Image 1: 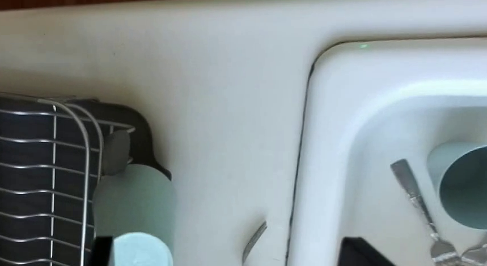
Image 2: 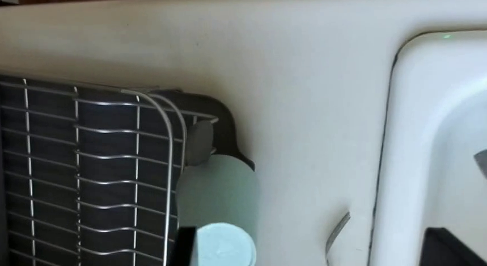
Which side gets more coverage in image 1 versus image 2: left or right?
Right.
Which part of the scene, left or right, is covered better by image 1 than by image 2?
Right.
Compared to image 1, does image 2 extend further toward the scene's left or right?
Left.
